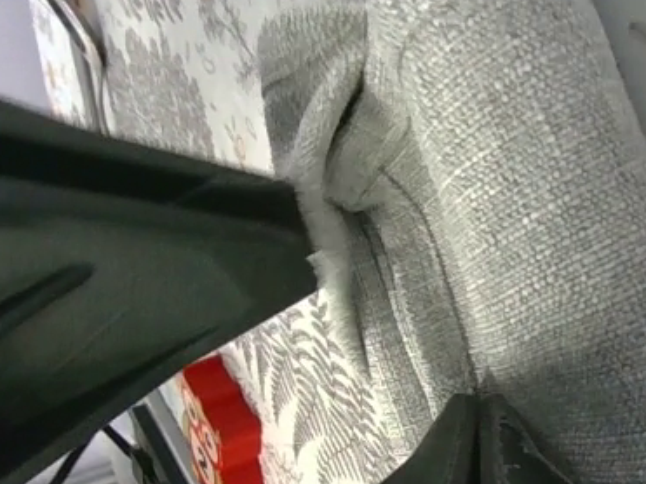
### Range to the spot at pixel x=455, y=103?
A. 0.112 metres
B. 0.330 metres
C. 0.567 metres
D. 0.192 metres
A.

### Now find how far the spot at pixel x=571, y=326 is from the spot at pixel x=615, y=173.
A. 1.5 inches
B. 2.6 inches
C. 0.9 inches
C.

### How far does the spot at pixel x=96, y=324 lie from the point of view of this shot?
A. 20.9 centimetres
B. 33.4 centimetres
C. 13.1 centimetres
C.

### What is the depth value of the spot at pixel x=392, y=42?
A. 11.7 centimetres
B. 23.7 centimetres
A.

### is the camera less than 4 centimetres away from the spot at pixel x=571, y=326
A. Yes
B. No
B.

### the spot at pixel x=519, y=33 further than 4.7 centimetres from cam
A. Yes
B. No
A.

